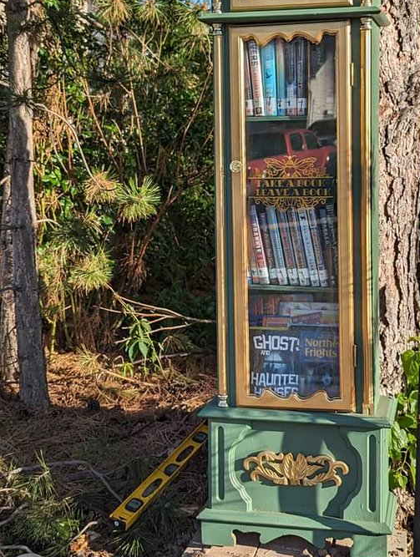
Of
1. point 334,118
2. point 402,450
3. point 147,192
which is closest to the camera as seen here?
point 334,118

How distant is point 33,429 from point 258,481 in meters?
1.83

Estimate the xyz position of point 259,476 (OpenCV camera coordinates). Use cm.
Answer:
(19, 75, 290)

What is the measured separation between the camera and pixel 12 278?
476 centimetres

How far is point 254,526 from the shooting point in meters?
2.92

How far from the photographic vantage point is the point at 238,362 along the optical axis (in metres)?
2.89

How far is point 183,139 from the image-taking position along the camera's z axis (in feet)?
17.4

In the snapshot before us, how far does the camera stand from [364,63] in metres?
2.55

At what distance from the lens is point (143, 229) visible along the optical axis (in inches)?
214

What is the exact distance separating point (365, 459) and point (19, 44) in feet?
9.79

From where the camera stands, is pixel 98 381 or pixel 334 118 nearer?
pixel 334 118

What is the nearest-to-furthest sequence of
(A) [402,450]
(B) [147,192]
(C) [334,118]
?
(C) [334,118] < (A) [402,450] < (B) [147,192]

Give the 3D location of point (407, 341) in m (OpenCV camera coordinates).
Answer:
(0.95, 0.30, 3.58)

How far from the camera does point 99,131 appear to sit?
5091 mm

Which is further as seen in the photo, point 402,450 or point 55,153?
point 55,153

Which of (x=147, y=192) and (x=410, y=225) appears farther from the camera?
(x=147, y=192)

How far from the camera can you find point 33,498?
328cm

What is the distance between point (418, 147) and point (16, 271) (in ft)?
7.91

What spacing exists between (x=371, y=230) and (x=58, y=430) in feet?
8.00

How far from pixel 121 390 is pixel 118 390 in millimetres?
22

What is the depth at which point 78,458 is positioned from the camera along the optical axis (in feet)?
12.5

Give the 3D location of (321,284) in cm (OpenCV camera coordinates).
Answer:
(42, 2, 281)

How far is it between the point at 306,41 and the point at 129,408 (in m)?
2.76
